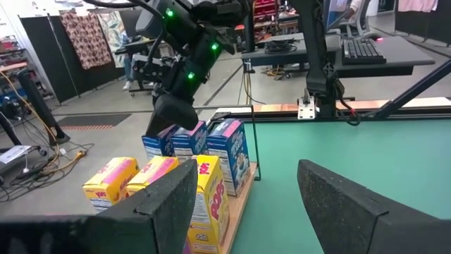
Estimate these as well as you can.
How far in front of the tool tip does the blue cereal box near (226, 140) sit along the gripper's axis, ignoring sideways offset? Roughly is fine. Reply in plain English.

In the gripper's forward direction, the gap from the tips to the blue cereal box near (226, 140) measures 24 cm.

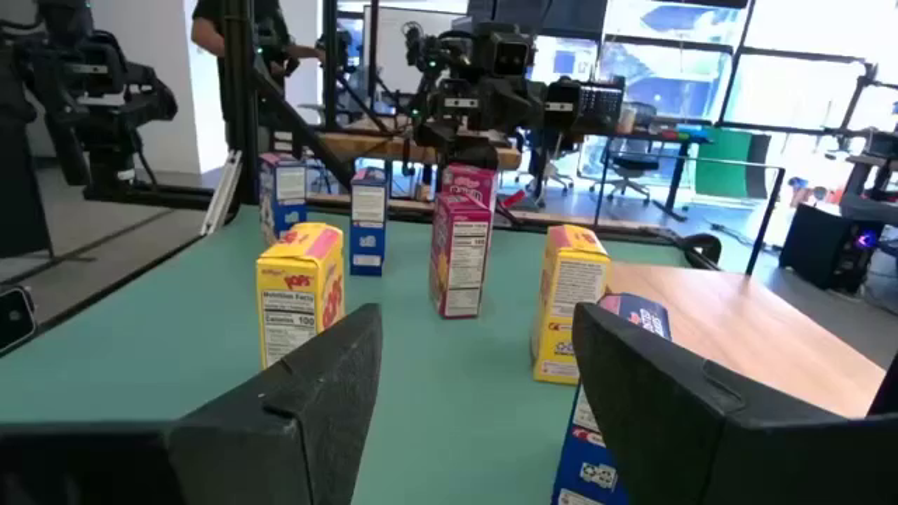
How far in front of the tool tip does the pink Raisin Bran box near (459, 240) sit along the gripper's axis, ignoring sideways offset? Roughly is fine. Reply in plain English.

In the gripper's forward direction, the gap from the tips to the pink Raisin Bran box near (459, 240) measures 33 cm.

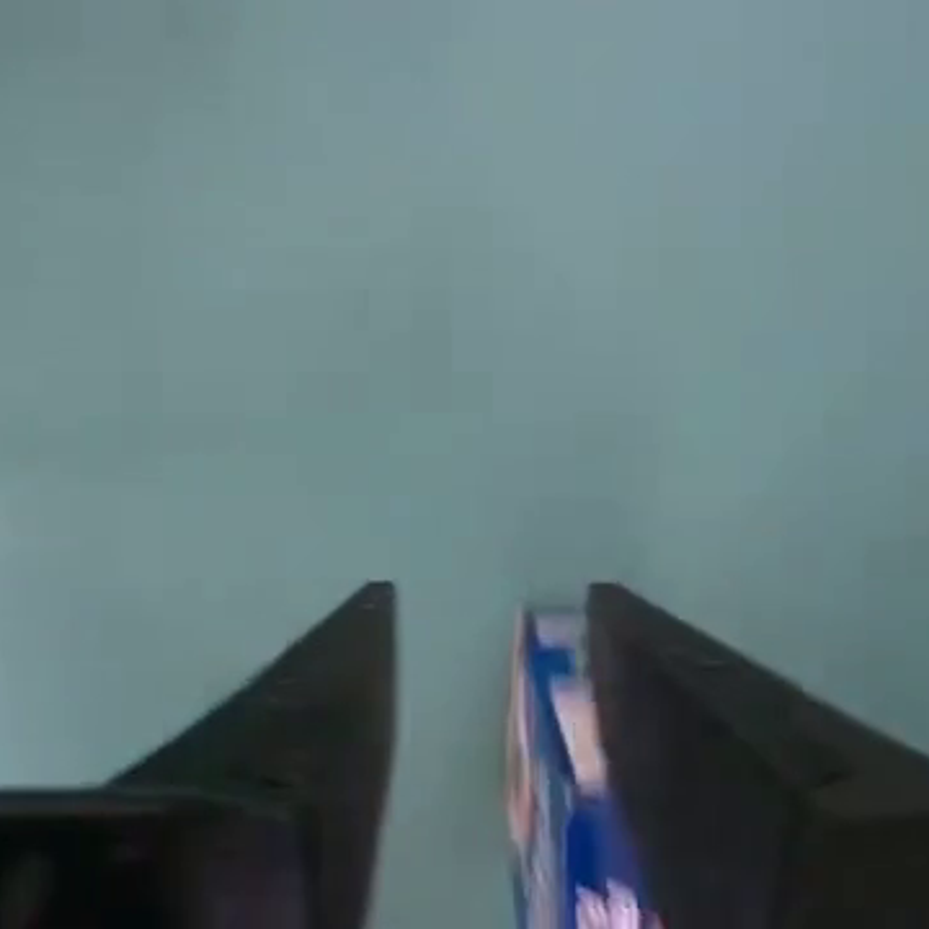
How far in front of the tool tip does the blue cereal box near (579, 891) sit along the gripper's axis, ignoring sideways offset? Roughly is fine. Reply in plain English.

In the gripper's forward direction, the gap from the tips to the blue cereal box near (579, 891) measures 3 cm.

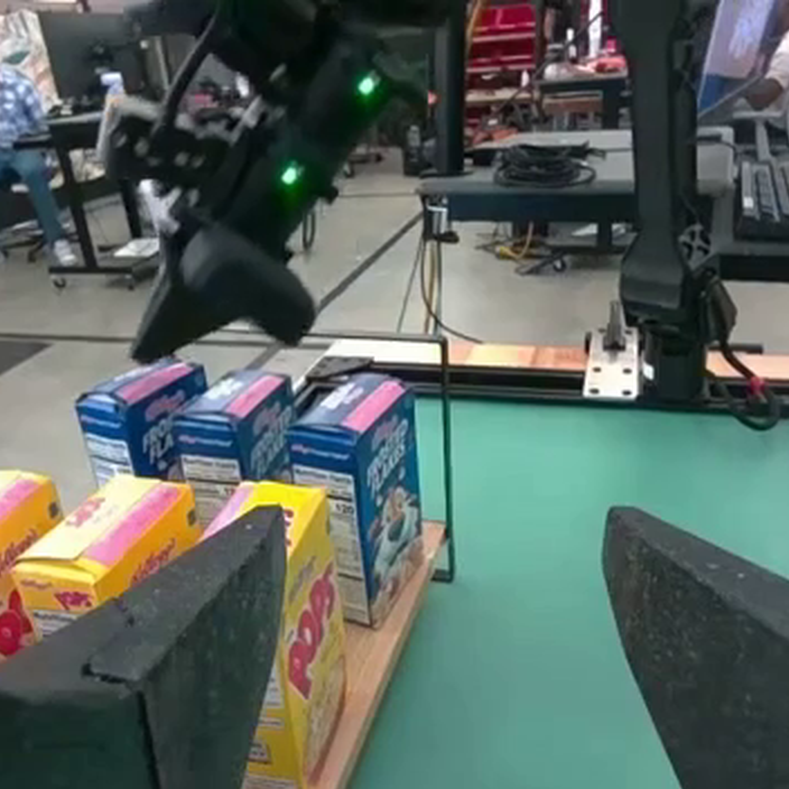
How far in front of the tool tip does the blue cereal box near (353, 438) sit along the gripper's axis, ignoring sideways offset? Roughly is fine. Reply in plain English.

In the gripper's forward direction, the gap from the tips to the blue cereal box near (353, 438) measures 23 cm.

